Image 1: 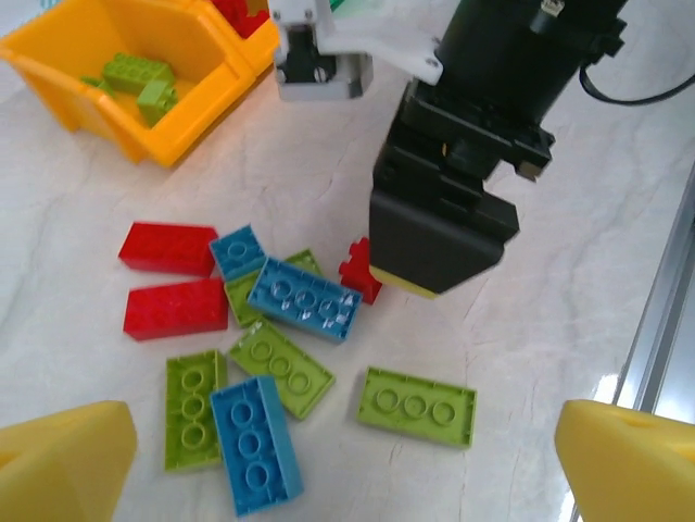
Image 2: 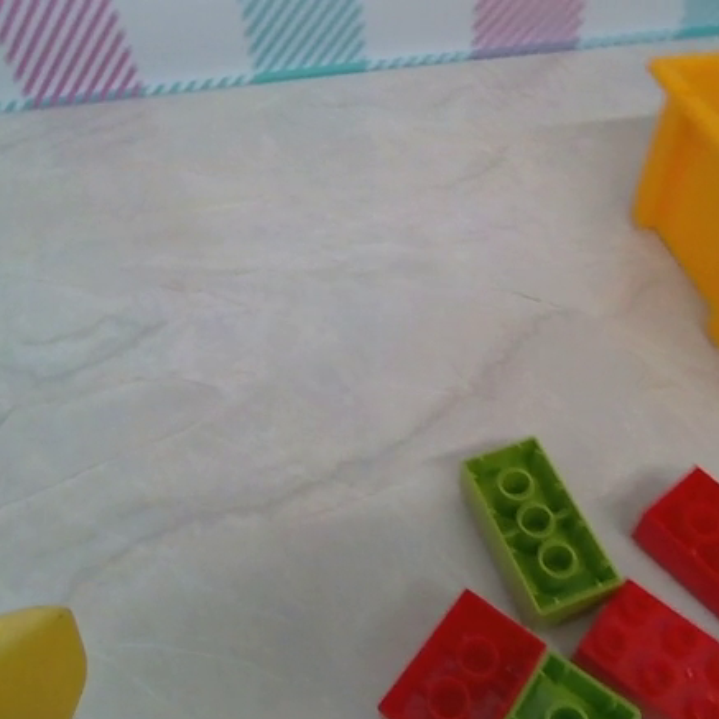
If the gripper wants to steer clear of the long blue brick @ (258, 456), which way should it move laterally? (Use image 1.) right
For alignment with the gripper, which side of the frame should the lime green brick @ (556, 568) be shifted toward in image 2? left
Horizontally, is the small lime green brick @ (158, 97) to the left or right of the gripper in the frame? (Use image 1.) left
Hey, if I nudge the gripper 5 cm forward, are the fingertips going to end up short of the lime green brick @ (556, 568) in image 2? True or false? true
